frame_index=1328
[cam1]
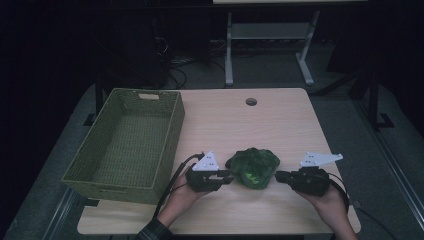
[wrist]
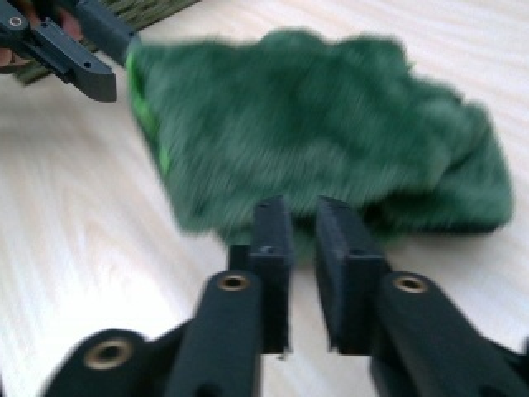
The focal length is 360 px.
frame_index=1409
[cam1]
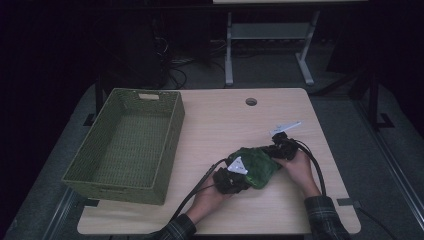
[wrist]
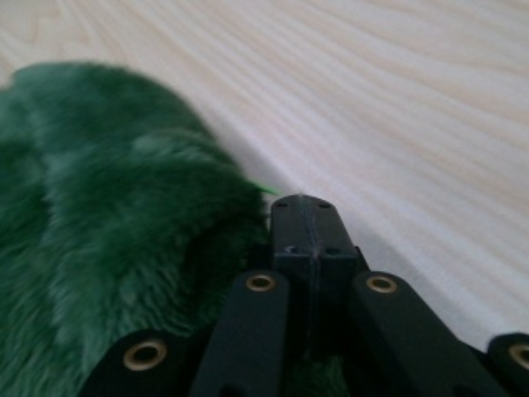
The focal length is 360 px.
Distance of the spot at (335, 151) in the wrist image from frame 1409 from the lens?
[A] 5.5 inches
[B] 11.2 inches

A

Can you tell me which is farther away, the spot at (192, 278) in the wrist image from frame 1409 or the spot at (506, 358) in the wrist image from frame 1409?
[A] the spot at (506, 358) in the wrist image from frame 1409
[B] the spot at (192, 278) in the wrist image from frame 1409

B

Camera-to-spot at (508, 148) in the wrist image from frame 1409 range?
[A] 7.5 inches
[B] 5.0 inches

B

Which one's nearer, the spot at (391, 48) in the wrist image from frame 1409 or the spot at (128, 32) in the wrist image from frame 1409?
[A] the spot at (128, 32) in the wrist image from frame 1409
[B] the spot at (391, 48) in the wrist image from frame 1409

B

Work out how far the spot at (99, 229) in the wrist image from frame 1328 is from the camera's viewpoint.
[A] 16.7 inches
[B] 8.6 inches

B

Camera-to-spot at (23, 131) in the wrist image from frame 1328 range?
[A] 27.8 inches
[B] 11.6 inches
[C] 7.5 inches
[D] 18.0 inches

B

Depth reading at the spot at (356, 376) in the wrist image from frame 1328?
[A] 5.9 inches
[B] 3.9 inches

A

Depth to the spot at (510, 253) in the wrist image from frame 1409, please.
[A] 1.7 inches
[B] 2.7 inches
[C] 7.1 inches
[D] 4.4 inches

D

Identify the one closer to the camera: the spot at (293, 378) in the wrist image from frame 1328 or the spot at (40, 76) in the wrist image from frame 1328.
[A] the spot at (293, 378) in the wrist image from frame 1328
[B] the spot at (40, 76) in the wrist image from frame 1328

A

